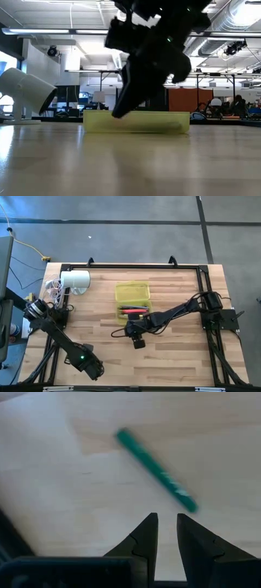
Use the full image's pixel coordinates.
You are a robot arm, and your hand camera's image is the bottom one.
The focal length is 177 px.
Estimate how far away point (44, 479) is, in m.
0.141
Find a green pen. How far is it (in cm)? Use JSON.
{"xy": [156, 470], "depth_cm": 11.7}
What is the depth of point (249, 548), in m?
0.144
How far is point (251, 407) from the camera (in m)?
0.092
